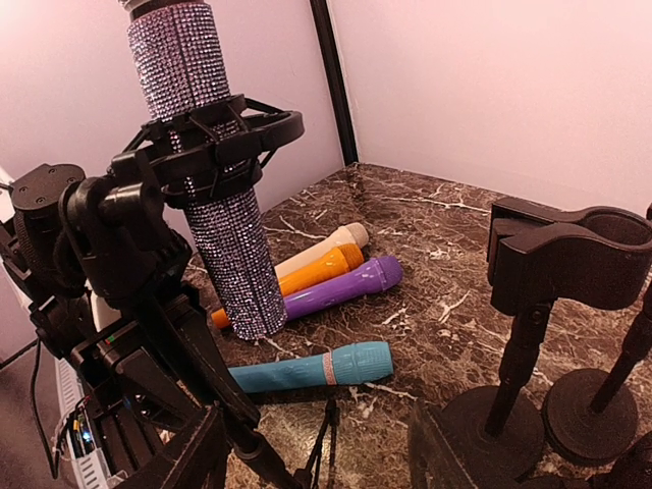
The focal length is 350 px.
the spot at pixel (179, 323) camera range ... 20.2 cm
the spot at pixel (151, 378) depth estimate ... 17.1 cm
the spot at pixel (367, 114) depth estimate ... 84.1 cm
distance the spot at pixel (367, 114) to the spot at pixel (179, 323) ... 77.4 cm
